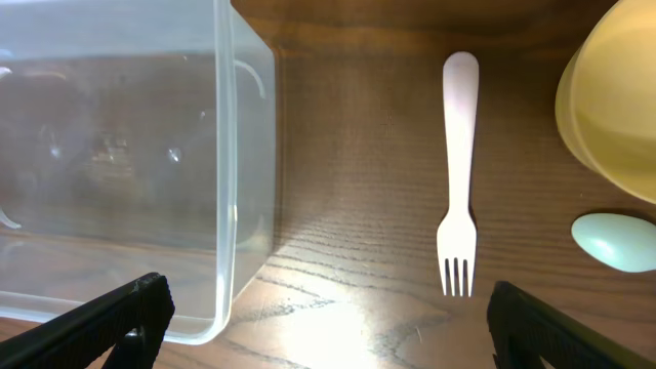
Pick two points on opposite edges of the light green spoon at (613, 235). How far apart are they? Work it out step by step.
True size ≈ 3.3 cm
Endpoints: (613, 214), (613, 267)
Size in the image = 267 − 214 = 53 px
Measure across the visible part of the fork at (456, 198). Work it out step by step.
True size ≈ 16.5 cm
Endpoints: (455, 294), (459, 52)
Size in the image = √((459 − 455)² + (294 − 52)²) = 242 px
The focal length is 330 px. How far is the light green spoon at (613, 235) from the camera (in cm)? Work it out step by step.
Depth = focal length × true size / size in the image = 330 × 3.3 / 53 = 20.5 cm
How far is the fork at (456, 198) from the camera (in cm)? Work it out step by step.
Depth = focal length × true size / size in the image = 330 × 16.5 / 242 = 22.5 cm
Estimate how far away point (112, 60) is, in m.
0.274
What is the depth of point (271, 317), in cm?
26.7
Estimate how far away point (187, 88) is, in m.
0.262
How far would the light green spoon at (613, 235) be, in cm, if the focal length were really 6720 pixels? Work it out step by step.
Depth = focal length × true size / size in the image = 6720 × 3.3 / 53 = 418.4 cm
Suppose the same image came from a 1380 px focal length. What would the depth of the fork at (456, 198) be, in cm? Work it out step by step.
Depth = focal length × true size / size in the image = 1380 × 16.5 / 242 = 94.1 cm
